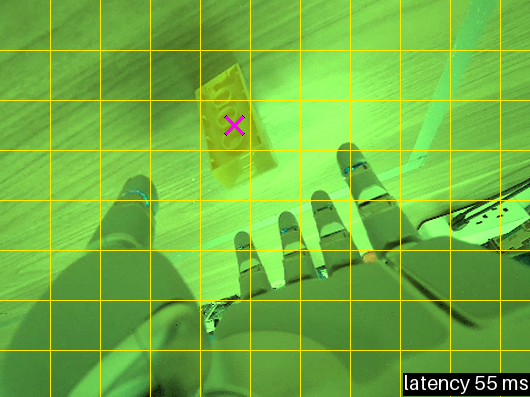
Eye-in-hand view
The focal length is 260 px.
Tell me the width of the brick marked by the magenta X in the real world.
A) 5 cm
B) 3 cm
B

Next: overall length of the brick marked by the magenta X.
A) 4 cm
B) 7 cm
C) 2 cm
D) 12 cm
B

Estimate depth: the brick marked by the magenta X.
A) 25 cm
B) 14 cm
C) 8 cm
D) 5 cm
B

